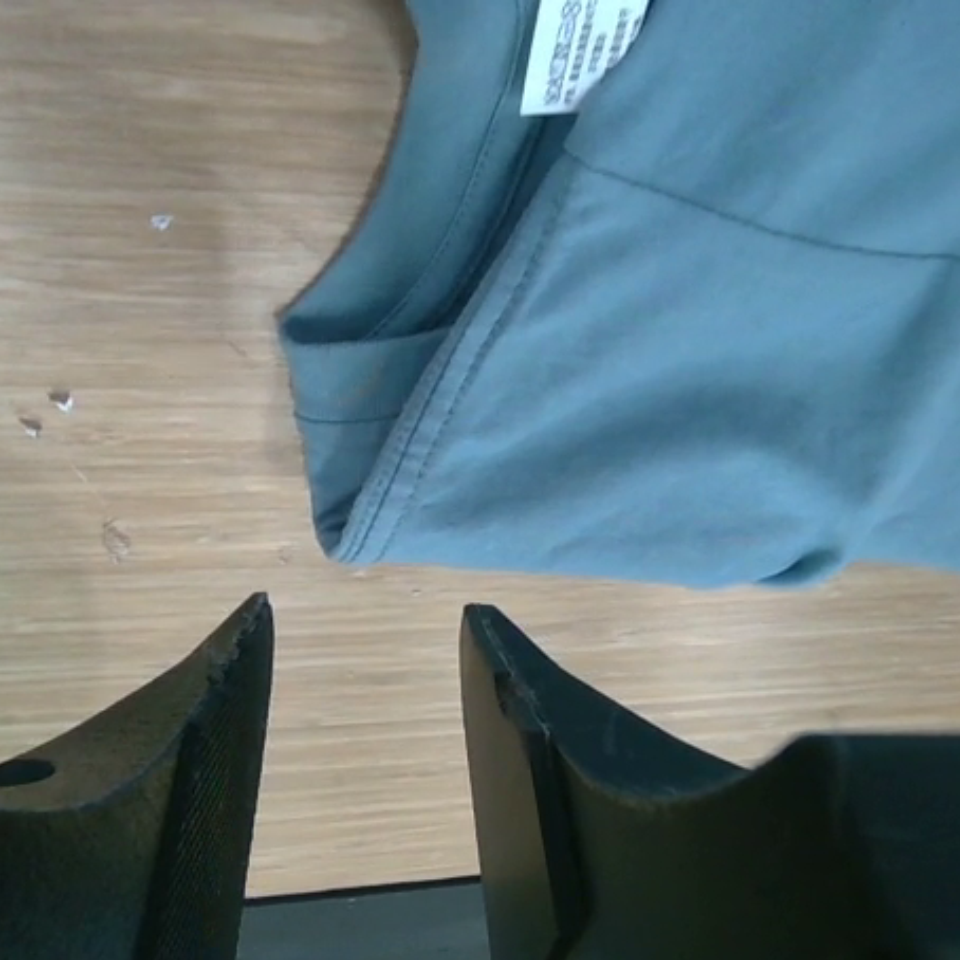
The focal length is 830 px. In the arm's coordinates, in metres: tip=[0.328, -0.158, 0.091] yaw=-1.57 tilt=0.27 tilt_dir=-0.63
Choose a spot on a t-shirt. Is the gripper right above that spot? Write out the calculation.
T-shirt: at (720, 326)
Where the gripper would land: (331, 425)
Offset right in the image ≈ 0.091 m
Offset up in the image ≈ 0.023 m
Image right, in the arm's axes = (cos(yaw), sin(yaw)) = (cos(-1.57), sin(-1.57)) = (0.001, -1.000)
Image up, in the arm's axes = (-sin(yaw), cos(yaw)) = (1.000, 0.001)
Move = offset right * image right + offset up * image up = 0.091 * (0.001, -1.000) + 0.023 * (1.000, 0.001) = (0.023, -0.091) m
New position = tip + move = (0.328, -0.158) + (0.023, -0.091) = (0.351, -0.249) m
Distance to move = sqrt(0.023^2 + (-0.091)^2) = 0.094 m
Lined up (within 0.02 m)? 0.094 >= 0.02, so no
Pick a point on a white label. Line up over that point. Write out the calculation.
White label: at (584, 37)
Where the gripper would land: (331, 425)
Offset right in the image ≈ 0.045 m
Offset up in the image ≈ 0.084 m
Image right, in the arm's axes = (cos(yaw), sin(yaw)) = (cos(-1.57), sin(-1.57)) = (0.001, -1.000)
Image up, in the arm's axes = (-sin(yaw), cos(yaw)) = (1.000, 0.001)
Move = offset right * image right + offset up * image up = 0.045 * (0.001, -1.000) + 0.084 * (1.000, 0.001) = (0.084, -0.045) m
New position = tip + move = (0.328, -0.158) + (0.084, -0.045) = (0.412, -0.203) m
Distance to move = sqrt(0.084^2 + (-0.045)^2) = 0.095 m
Lined up before moving (within 0.02 m)? 0.095 >= 0.02, so no
